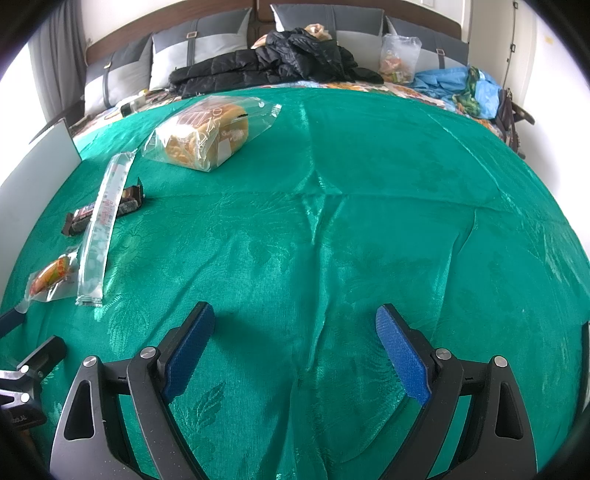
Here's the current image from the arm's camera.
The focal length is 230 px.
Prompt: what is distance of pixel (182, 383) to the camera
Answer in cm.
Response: Roughly 6.5 centimetres

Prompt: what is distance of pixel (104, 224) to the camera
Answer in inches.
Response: Roughly 5.2 inches

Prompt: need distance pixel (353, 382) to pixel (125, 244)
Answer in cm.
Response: Roughly 18.2 centimetres

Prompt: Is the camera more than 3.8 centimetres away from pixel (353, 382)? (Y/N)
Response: Y

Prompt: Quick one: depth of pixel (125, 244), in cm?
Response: Roughly 14.4 centimetres

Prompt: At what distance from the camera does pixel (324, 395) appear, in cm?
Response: Roughly 8.8 centimetres

